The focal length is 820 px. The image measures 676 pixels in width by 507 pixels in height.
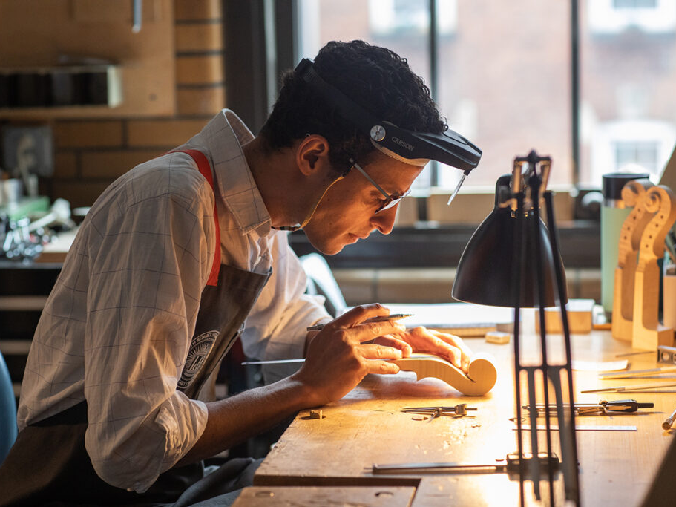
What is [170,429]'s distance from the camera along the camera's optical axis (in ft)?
3.66

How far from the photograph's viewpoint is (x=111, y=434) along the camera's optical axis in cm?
109

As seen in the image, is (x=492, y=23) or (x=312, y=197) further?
(x=492, y=23)

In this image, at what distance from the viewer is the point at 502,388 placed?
53.8 inches

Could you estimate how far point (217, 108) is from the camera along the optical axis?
283 centimetres

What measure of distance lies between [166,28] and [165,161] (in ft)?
5.52

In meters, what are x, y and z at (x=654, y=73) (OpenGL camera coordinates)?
(4.03, 2.28, -10.40)

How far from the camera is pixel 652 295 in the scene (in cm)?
159

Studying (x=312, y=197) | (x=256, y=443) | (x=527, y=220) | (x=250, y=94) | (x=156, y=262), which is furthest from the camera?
(x=250, y=94)

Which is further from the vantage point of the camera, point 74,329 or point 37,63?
point 37,63

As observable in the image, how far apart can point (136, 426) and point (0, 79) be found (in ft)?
6.78

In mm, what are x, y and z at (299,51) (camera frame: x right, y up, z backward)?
(-141, 736, -2996)

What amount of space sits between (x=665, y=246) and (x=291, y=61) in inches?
66.3

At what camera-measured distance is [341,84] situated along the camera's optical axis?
1.32m

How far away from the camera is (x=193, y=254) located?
3.92 ft

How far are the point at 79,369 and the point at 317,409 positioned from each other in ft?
1.21

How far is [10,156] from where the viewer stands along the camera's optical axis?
116 inches

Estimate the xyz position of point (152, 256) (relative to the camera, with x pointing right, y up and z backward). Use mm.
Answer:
(-257, -4, -1140)

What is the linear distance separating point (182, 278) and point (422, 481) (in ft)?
1.48

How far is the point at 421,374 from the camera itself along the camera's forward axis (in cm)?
136

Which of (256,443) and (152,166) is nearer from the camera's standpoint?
(152,166)

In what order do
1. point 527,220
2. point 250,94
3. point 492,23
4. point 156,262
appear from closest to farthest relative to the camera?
point 527,220 → point 156,262 → point 250,94 → point 492,23

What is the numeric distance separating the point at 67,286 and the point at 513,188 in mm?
707
